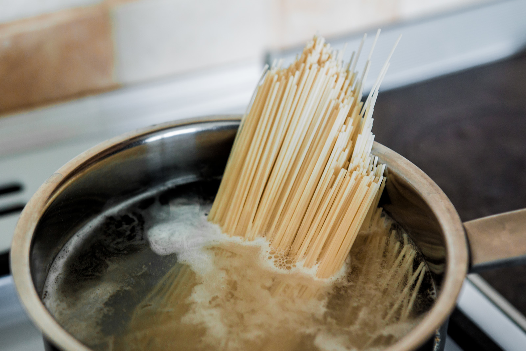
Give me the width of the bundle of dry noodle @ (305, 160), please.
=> around 7cm
